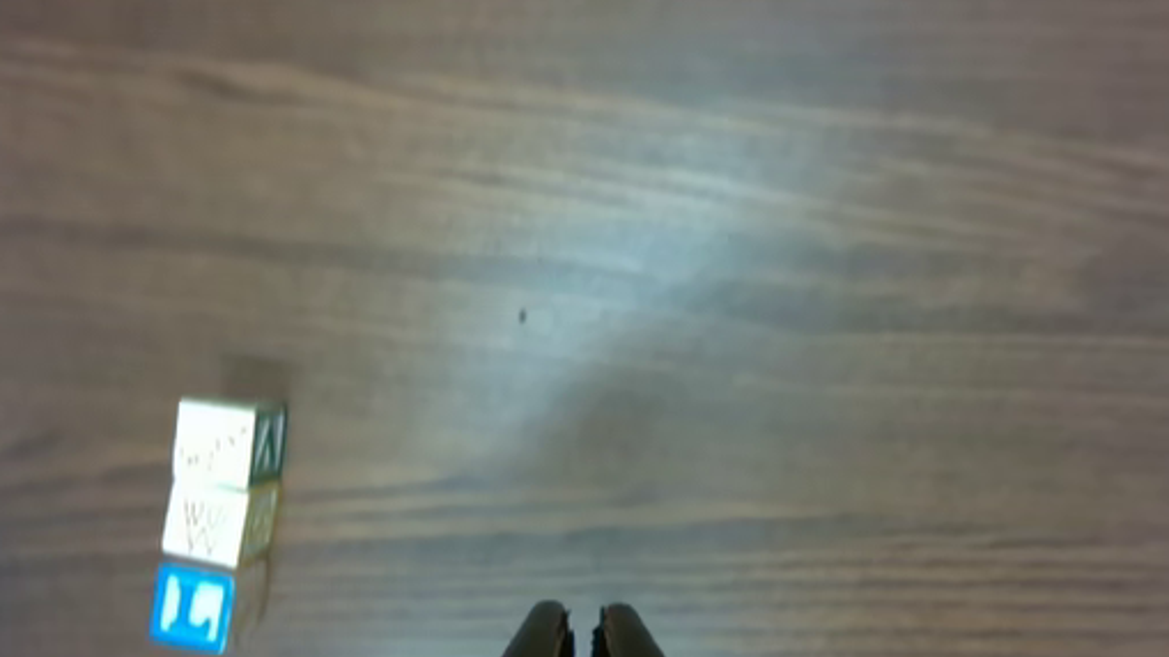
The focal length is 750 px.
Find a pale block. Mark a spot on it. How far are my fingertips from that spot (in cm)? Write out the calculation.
Where the fingertips would meet: pixel (577, 644), depth ≈ 9.5 cm
Pale block: pixel (230, 433), depth ≈ 28.3 cm
Ahead = object depth - fingertip depth = 28.3 - 9.5 = 18.8 cm
Right of the fingertips ≈ -13.3 cm
Down from the fingertips ≈ -1.1 cm
Total distance = sqrt(ahead^2 + right^2 + down^2) = sqrt(18.8^2 + (-13.3)^2 + (-1.1)^2) = 23.1 cm
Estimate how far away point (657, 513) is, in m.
0.31
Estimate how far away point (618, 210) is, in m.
0.30
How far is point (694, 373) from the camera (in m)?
0.31
